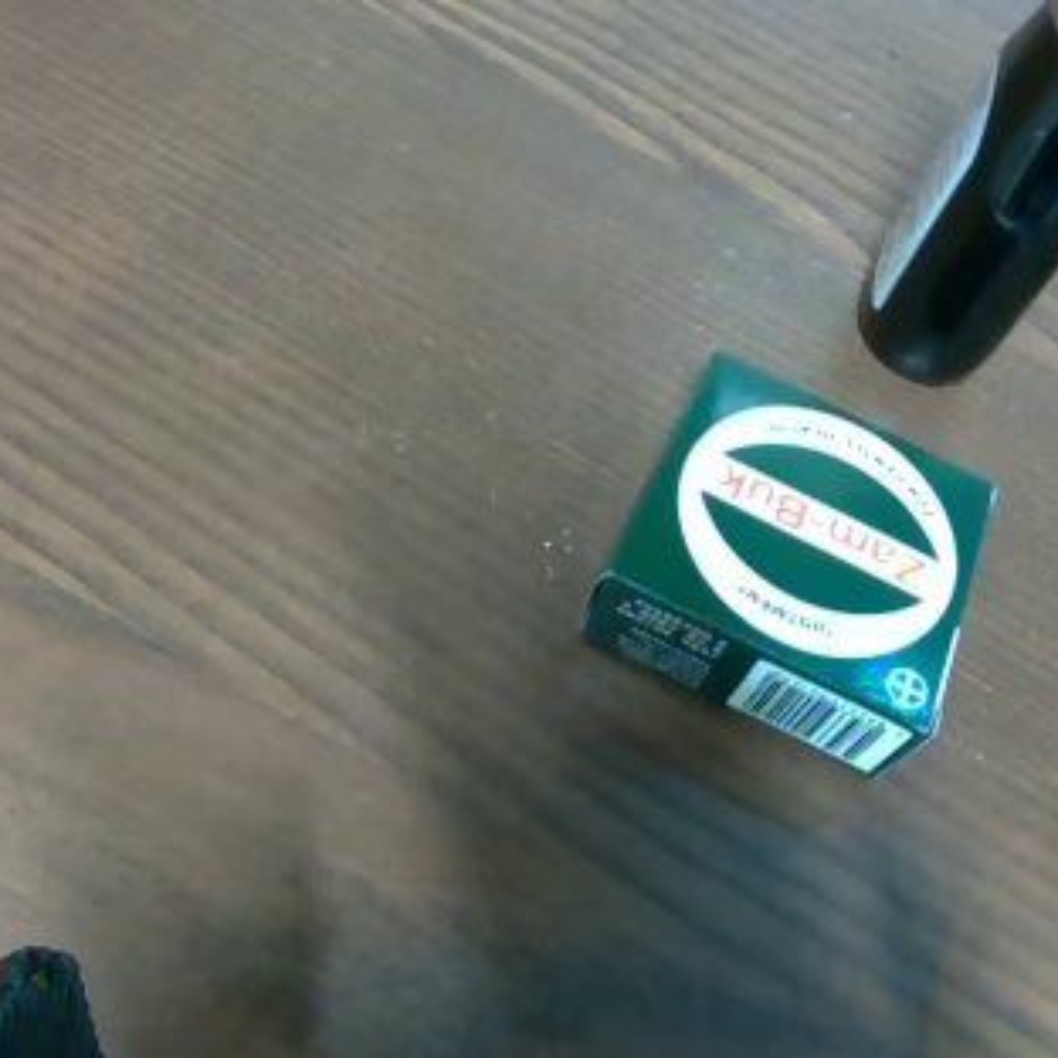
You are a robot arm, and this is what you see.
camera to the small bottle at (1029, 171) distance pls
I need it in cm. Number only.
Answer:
21.8
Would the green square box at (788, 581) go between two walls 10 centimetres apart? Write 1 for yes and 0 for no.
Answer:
1
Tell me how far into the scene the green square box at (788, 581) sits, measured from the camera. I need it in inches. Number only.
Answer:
7.9
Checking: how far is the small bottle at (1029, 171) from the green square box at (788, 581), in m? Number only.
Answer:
0.099
